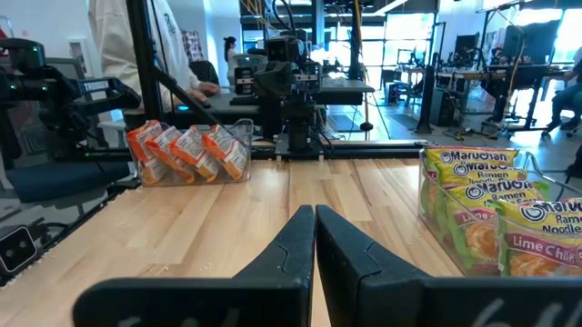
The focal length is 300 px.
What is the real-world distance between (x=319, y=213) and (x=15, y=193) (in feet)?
6.92

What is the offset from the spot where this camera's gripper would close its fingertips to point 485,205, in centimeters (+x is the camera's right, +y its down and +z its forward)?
(23.6, 3.1, 25.6)

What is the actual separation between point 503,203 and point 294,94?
19.61 inches

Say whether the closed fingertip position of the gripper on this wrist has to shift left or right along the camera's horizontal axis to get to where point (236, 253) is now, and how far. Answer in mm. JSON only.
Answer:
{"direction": "left", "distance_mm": 80}

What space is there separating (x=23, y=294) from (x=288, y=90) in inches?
18.71

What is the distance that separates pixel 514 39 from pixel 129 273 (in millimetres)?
5026

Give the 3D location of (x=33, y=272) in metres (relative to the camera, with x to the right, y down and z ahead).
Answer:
(-0.319, 0.133, 0.366)

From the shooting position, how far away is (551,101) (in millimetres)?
4102

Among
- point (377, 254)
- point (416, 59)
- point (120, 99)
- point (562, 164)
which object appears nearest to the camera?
point (377, 254)

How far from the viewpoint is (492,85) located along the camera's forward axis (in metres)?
4.16

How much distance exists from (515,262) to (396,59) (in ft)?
17.61

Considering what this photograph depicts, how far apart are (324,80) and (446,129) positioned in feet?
13.33

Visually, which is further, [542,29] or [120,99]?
[542,29]

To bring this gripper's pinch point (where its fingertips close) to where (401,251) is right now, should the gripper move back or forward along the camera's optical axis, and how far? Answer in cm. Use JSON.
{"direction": "forward", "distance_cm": 28.7}

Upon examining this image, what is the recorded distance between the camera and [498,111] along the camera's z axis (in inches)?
165.59

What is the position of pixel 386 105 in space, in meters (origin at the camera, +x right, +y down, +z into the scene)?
(1.870, -1.144, 5.573)

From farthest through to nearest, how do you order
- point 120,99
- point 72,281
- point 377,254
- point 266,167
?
point 120,99, point 266,167, point 72,281, point 377,254

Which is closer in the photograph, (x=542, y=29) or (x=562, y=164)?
(x=562, y=164)

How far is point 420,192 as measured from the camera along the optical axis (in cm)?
47.8

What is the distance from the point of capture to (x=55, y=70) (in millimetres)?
722

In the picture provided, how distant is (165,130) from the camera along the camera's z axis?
0.70 m

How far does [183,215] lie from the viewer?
1.628 ft

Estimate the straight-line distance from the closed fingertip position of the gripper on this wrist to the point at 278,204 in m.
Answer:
0.43

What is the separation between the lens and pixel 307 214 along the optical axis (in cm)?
9.5

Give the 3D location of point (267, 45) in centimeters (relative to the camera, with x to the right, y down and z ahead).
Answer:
(-4.1, -24.0, 58.5)

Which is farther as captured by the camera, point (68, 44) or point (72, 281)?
point (68, 44)

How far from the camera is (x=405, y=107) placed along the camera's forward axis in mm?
5395
